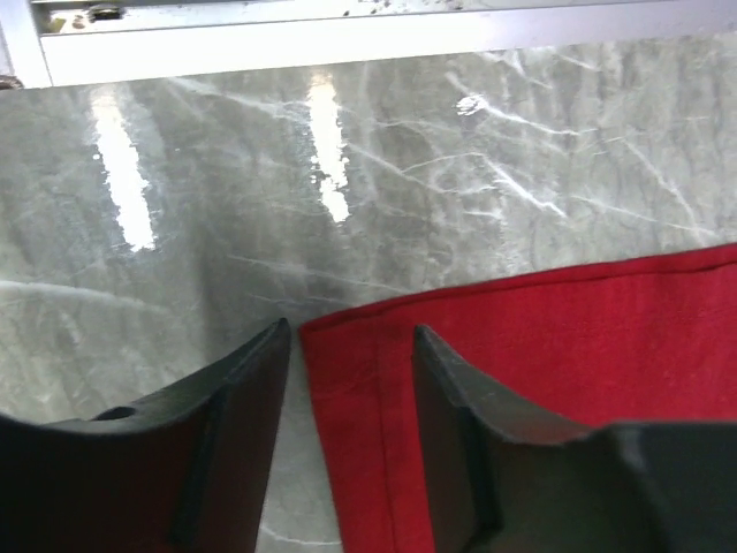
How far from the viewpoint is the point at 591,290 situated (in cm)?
17.9

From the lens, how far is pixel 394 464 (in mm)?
173

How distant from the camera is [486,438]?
60 millimetres

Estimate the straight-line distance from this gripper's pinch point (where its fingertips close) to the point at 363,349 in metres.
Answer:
0.014

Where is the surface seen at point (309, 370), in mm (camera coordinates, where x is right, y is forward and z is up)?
(-20, 157, -32)

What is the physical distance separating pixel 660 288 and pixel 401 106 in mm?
132

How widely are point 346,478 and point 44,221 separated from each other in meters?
0.132

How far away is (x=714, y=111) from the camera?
17.7 centimetres

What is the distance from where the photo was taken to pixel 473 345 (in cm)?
17.0

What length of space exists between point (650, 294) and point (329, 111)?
149 millimetres

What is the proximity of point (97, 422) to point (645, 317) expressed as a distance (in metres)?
0.198

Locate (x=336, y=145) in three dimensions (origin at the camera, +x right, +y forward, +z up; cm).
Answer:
(-1.0, 14.4, 4.3)

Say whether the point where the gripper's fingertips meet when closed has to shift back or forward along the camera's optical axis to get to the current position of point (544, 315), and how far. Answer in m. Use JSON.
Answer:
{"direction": "forward", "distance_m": 0.027}

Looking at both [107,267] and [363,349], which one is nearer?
[107,267]

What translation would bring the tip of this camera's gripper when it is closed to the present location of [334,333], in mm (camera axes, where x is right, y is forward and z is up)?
(-5, 7, -1)

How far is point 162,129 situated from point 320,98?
0.156 ft

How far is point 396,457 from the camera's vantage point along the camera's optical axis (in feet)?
0.566

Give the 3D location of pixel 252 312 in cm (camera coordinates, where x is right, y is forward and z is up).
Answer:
(-3.7, 14.8, -1.1)

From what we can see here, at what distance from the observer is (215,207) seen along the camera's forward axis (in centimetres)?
13.8

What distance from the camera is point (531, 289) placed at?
0.172 meters

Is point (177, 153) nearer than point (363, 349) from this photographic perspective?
Yes

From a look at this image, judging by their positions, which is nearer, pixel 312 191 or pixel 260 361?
pixel 260 361

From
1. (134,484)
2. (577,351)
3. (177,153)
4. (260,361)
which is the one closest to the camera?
(134,484)

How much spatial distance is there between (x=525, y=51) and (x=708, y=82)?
0.081 metres

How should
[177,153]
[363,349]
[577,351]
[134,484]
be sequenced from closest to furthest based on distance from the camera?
[134,484], [177,153], [363,349], [577,351]

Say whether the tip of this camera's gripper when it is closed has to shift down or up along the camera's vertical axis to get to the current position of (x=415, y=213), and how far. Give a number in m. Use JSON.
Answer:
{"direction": "up", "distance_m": 0.040}

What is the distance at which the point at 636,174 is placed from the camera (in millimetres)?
174
